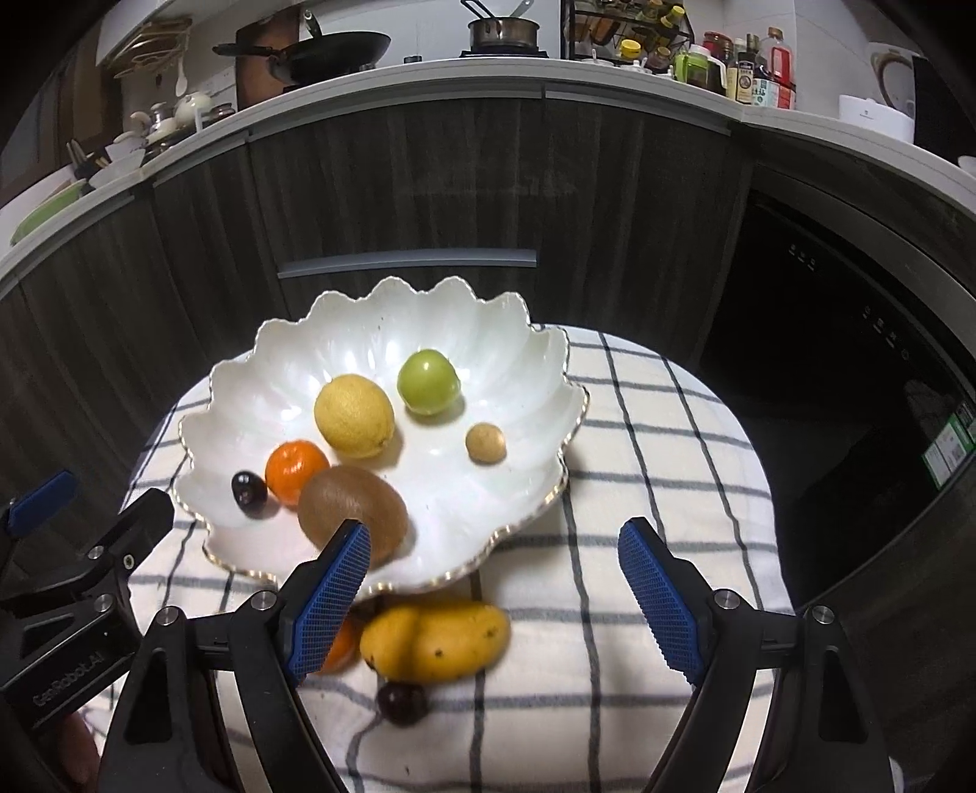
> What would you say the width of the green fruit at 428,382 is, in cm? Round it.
4 centimeters.
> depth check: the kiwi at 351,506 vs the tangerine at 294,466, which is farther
The tangerine.
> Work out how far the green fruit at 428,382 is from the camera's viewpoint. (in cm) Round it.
27 centimeters.
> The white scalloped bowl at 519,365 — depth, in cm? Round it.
29 centimeters.
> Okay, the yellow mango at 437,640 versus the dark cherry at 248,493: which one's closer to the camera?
The yellow mango.
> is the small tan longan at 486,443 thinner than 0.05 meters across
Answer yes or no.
Yes.
